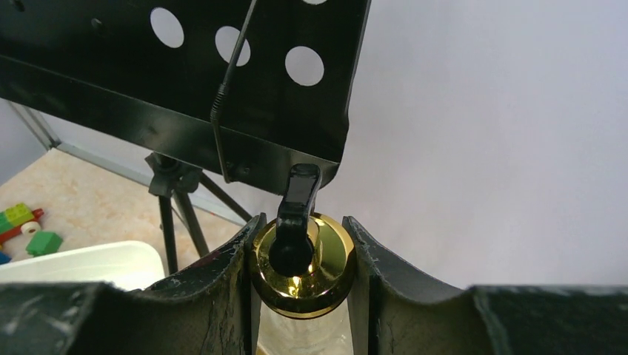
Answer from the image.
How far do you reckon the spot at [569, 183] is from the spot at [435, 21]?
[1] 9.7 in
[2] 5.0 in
1
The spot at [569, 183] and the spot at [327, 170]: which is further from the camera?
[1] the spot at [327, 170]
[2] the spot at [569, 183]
2
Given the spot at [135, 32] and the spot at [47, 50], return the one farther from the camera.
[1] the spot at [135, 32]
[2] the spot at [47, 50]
2
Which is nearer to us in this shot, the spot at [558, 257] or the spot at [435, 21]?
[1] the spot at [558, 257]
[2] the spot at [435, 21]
2
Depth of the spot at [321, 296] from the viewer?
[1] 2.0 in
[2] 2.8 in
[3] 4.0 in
3
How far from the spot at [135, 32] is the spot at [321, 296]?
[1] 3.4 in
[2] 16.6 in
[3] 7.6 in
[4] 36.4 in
3
